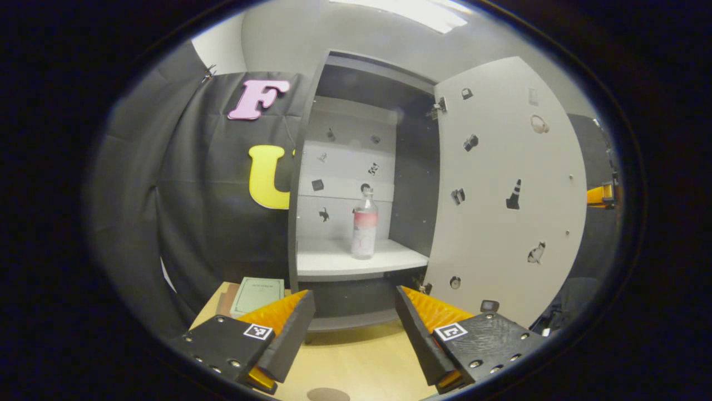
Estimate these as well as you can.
The depth of the surface at (410,235) is 57 centimeters.
The depth of the surface at (251,143) is 68 centimeters.
The depth of the surface at (262,138) is 70 centimeters.
The depth of the green-covered book seen at (256,295) is 47 centimeters.
